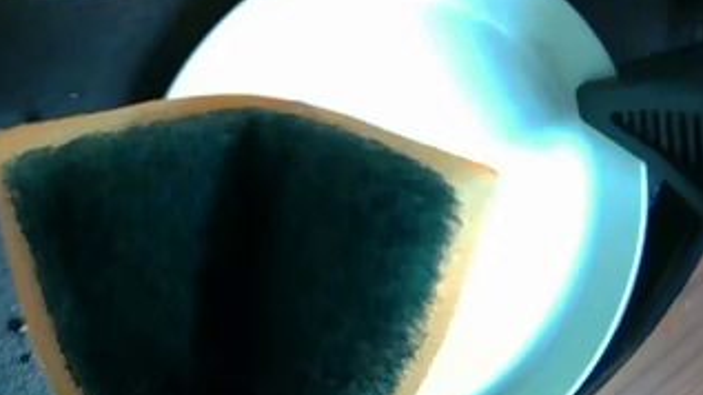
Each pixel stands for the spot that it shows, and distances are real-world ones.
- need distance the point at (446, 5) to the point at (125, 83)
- approx. 0.114 meters
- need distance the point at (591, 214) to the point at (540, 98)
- approx. 0.050 meters
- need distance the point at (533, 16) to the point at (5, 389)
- approx. 0.221 meters
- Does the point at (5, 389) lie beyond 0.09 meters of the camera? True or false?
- true
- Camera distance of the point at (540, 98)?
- approx. 0.281 meters
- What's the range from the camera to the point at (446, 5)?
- approx. 0.261 meters
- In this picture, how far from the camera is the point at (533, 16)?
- approx. 0.272 meters
